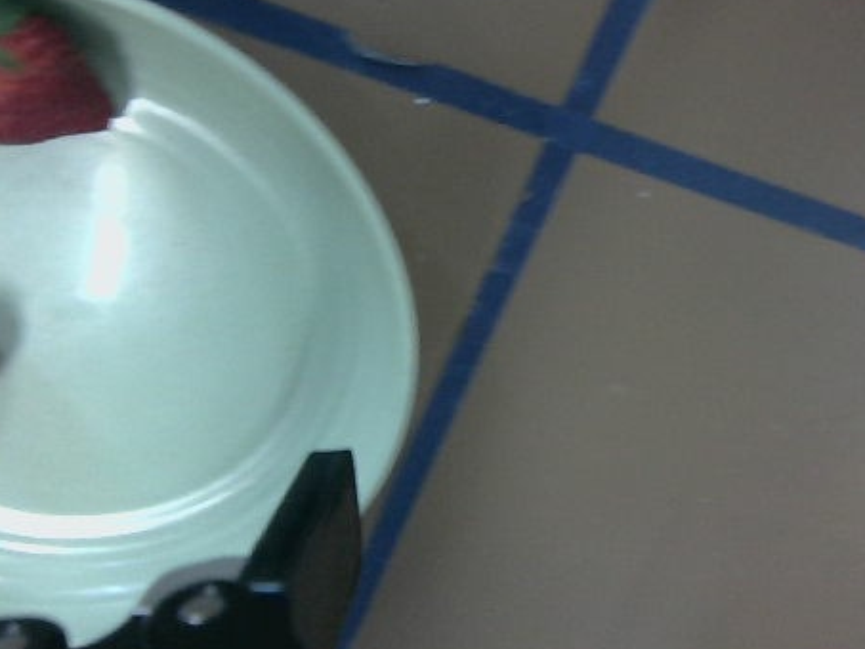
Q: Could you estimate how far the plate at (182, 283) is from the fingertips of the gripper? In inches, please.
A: 5.8 in
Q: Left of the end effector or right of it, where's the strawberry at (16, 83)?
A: left
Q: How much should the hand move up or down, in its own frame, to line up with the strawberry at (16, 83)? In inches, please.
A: 2.6 in up
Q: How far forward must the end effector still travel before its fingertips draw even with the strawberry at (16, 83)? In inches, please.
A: 2.2 in
